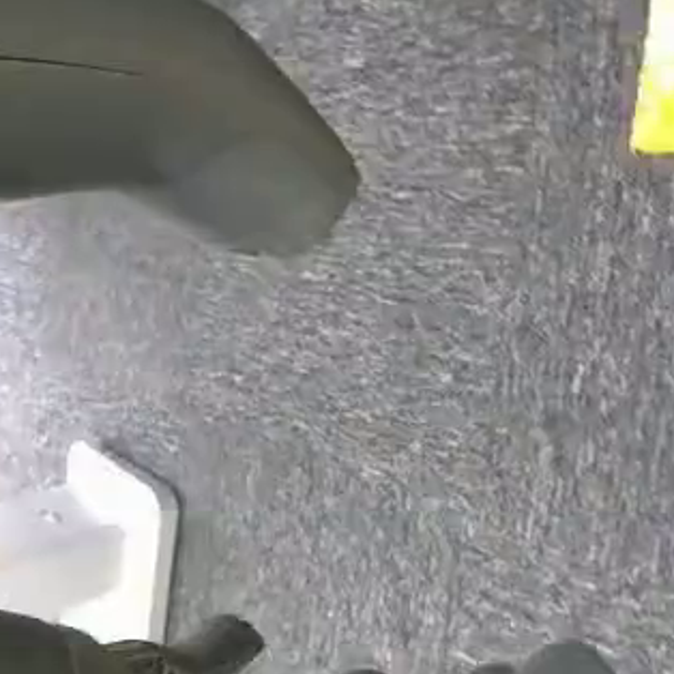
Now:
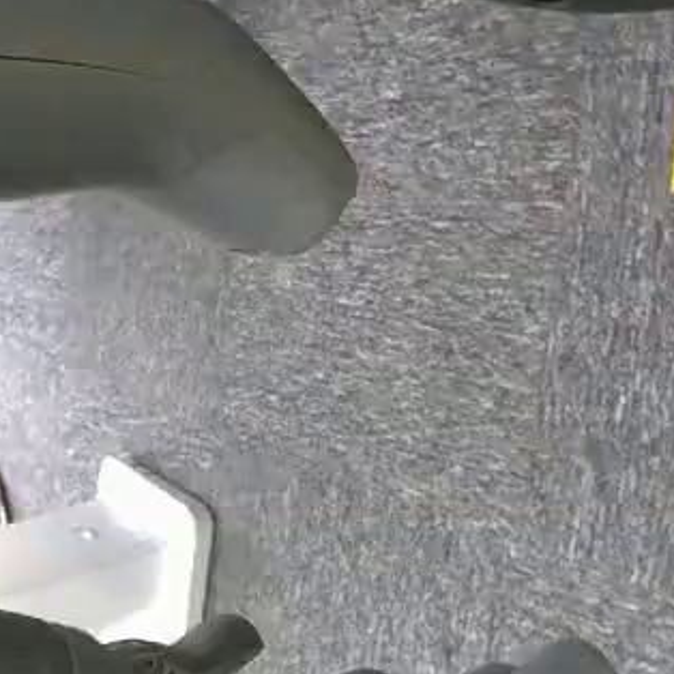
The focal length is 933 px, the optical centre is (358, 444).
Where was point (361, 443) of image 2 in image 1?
[323, 421]
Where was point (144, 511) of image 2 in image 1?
[111, 495]
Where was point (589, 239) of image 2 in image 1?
[547, 204]
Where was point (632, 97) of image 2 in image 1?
[591, 55]
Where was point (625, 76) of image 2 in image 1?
[585, 33]
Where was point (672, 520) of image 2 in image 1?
[630, 494]
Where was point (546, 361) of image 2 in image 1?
[504, 332]
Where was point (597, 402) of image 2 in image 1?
[555, 373]
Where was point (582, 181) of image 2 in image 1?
[542, 144]
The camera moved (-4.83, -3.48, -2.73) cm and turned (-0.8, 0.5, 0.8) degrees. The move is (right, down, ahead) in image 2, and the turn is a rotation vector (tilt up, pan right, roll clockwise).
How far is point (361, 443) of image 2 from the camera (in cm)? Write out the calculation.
Same point in image 1: (323, 421)
Lens distortion: small
Corrected for the turn = (323, 421) rotated by (0.8, -0.5, -0.8) degrees = (314, 408)
Shift in x = 314 - 361 = -47 px
Pixels from centre = 314 - 358 = -44 px
Depth = (focal length * move right - pixels from centre * move ahead) / shift = (933 * (-4.83) - (-44) * (-2.73)) / (-47) = (-4506.39 - 120.12) / (-47) = -4626.51 / (-47) = 98.4 cm
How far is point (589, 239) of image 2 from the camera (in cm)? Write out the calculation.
Same point in image 1: (547, 204)
Lens distortion: small
Corrected for the turn = (547, 204) rotated by (0.8, -0.5, -0.8) degrees = (536, 188)
Shift in x = 536 - 589 = -53 px
Pixels from centre = 536 - 358 = 178 px
Depth = (focal length * move right - pixels from centre * move ahead) / shift = (933 * (-4.83) - 178 * (-2.73)) / (-53) = (-4506.39 - (-485.94)) / (-53) = -4020.45 / (-53) = 75.9 cm
